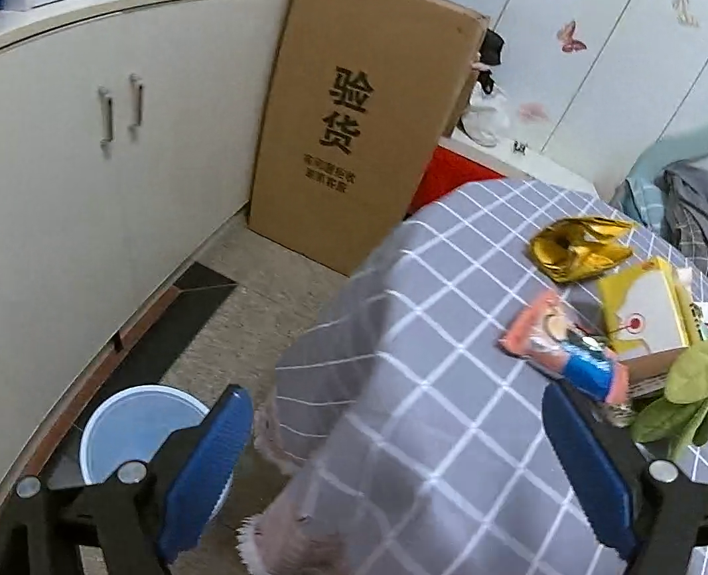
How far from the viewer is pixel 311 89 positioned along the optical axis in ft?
3.024

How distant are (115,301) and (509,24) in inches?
60.05

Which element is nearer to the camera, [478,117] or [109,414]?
[109,414]

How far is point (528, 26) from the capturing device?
1.168 m

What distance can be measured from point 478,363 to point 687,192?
1446 millimetres

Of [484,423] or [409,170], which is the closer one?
[484,423]

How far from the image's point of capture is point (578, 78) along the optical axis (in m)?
1.220

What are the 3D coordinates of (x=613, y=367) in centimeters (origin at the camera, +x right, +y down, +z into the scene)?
(16.1, 5.2, 21.5)

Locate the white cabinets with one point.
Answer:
[28,180]

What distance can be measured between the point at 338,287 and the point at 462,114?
0.727 meters

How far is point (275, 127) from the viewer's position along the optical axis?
3.357ft

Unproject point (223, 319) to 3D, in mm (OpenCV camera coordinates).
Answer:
(-341, 85, 1029)

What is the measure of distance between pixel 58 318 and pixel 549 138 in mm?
1683

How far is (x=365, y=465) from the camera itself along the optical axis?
0.188 m

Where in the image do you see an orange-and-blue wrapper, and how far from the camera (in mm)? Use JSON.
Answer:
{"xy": [565, 349], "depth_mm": 215}

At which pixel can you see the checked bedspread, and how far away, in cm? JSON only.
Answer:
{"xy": [426, 432], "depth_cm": 18.3}

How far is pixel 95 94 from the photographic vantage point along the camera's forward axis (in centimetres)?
47.5

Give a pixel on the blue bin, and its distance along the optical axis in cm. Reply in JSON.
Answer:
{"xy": [144, 428], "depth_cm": 64.9}

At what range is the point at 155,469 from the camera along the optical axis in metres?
0.074

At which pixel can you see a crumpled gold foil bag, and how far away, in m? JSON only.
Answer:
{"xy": [582, 249], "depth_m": 0.281}

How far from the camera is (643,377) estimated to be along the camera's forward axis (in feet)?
0.701

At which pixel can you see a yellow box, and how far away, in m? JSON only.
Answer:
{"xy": [648, 316], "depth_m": 0.224}

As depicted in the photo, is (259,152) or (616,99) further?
(616,99)
